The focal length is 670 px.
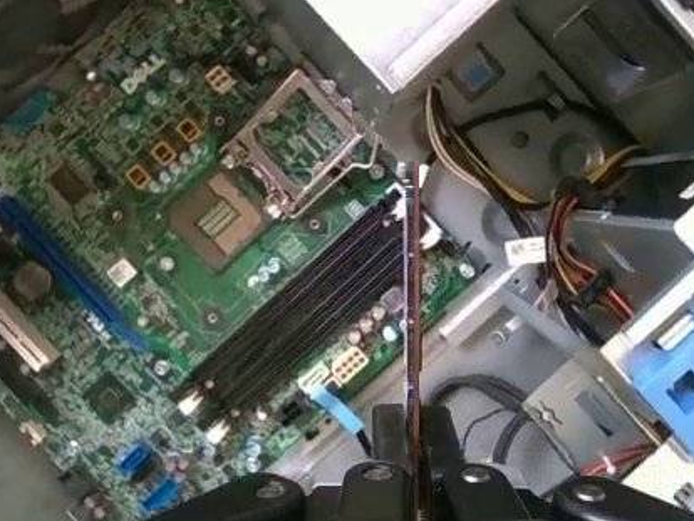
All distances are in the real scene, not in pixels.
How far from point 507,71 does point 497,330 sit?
0.474ft

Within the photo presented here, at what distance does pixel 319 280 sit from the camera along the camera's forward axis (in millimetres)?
354

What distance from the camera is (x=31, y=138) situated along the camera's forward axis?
1.167 ft

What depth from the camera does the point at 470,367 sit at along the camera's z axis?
1.239 ft

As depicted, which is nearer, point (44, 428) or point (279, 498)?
point (279, 498)

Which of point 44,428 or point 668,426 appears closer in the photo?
point 668,426

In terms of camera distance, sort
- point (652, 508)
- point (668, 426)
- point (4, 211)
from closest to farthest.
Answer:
1. point (652, 508)
2. point (668, 426)
3. point (4, 211)

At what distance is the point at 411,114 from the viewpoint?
0.359 metres

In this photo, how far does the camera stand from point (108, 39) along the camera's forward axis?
1.143ft

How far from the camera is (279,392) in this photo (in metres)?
0.366

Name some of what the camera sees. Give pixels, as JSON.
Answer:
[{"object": "ram", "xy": [411, 315]}]

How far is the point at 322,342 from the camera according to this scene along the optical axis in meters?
0.360

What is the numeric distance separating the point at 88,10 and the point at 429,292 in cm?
21.5

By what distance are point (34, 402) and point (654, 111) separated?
347 millimetres

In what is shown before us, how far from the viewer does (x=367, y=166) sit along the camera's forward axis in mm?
332

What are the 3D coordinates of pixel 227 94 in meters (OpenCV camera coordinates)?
(-0.064, -0.089, 0.350)

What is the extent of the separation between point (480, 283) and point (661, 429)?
0.480 feet

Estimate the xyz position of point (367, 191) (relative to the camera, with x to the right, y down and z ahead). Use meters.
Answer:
(0.011, -0.037, 0.354)
